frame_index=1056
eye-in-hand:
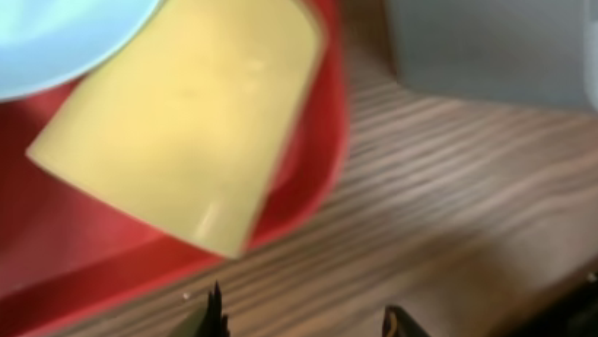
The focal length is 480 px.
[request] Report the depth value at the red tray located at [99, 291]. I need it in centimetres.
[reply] 19.0
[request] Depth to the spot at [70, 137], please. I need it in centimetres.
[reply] 14.7
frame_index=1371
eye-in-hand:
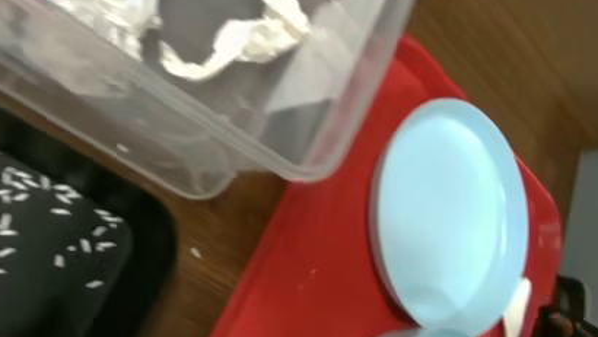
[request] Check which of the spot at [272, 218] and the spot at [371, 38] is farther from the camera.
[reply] spot at [272, 218]
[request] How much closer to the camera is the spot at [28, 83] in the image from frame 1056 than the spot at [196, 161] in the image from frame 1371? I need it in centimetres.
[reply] 11.0
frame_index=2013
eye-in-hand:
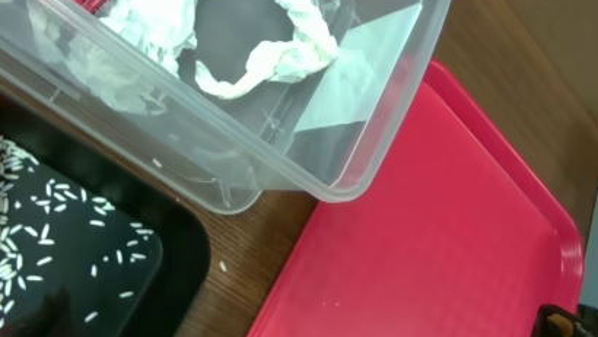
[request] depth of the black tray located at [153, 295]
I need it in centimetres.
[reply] 24.1
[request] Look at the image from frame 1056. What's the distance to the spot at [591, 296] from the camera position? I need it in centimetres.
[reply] 37.3
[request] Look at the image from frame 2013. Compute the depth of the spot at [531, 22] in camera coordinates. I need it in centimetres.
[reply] 47.9
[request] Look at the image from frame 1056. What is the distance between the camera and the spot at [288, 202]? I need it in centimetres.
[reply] 22.3
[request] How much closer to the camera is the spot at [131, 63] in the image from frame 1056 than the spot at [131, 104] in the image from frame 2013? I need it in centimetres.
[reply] 8.0
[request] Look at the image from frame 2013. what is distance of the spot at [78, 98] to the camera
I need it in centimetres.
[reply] 23.2
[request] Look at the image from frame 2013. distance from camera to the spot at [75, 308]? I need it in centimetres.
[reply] 22.6
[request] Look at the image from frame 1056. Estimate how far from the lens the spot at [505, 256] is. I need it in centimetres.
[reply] 32.8
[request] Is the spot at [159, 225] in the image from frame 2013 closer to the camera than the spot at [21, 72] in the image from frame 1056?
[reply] no
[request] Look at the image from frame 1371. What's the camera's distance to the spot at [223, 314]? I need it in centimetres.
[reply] 27.1
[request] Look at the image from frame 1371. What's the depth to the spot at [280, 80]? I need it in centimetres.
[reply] 27.6
